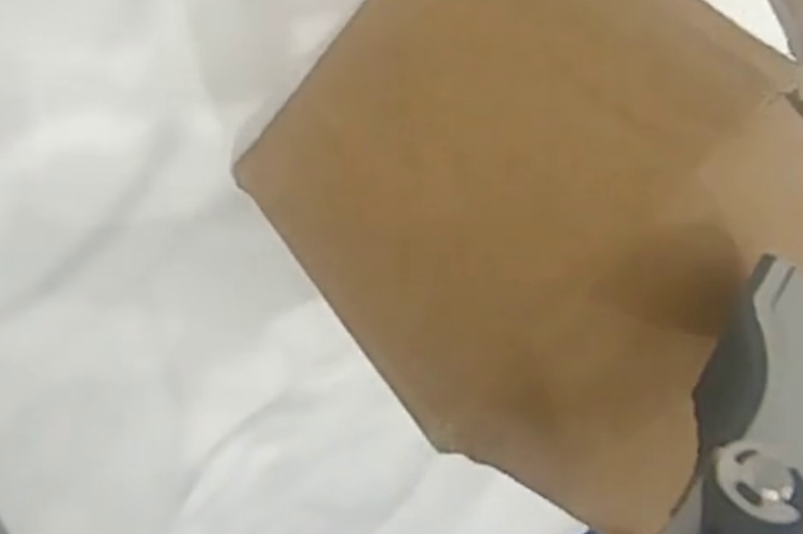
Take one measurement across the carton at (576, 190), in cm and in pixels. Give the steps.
True size ≈ 8.6 cm
Edge pixels: (377, 370), (750, 35)
Size in the image = √((750 − 377)² + (370 − 35)²) = 501 px
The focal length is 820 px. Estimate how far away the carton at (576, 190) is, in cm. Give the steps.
Depth = focal length × true size / size in the image = 820 × 8.6 / 501 = 14.1 cm
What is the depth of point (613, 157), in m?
0.137
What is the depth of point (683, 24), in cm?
13.4
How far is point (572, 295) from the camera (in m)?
0.138
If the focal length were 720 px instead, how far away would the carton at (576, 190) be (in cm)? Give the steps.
Depth = focal length × true size / size in the image = 720 × 8.6 / 501 = 12.4 cm
